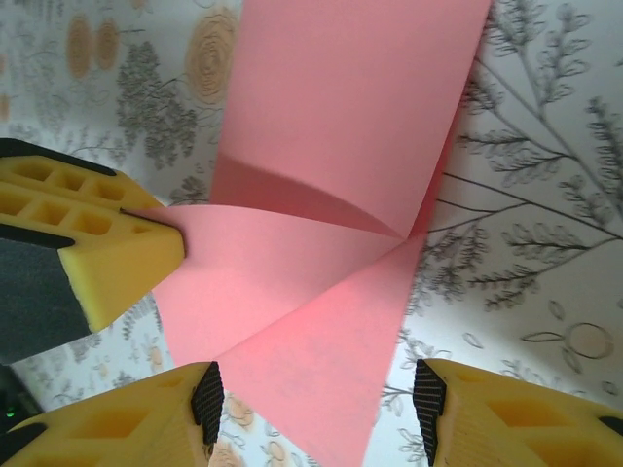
if the hand moves 3.3 cm straight ahead, does it still fall short of the pink paper located at (345, 89)
A: Yes
B: No
A: Yes
Seen from my wrist camera, is the pink paper located at (345, 89) above or below my line, and how far?
A: up: 6 cm
B: down: 6 cm
A: up: 6 cm
The gripper needs to line up with the pink paper located at (345, 89); what side-to-side move does that take in centimeters? No need to be exact.
right: 1 cm
